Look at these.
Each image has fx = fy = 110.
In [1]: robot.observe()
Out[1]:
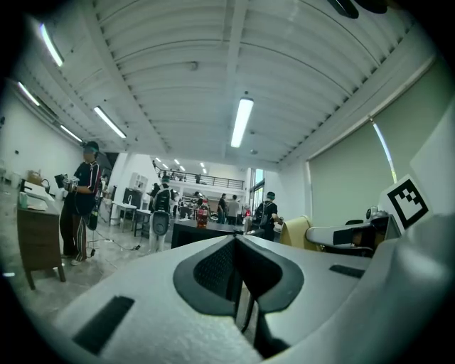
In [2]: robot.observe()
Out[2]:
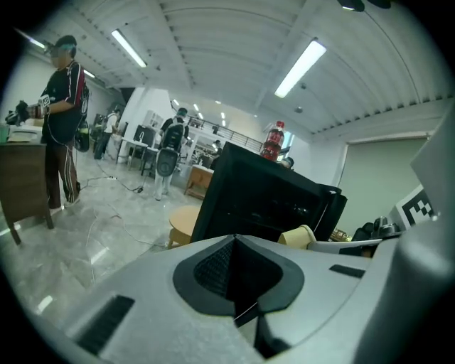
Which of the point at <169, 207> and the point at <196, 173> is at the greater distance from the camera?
the point at <196, 173>
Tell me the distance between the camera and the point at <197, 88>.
approximately 2.37 m
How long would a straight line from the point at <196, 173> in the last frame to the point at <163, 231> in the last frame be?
approximately 1.58 m
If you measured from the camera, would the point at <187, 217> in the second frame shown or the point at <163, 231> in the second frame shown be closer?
the point at <187, 217> in the second frame shown
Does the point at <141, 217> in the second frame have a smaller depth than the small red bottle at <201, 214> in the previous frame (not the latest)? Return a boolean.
false
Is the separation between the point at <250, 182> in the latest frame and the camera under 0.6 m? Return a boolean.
true
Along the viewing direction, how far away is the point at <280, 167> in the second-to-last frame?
approximately 3.29 m
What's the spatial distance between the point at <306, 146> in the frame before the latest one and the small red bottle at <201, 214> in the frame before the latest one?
approximately 2.68 m
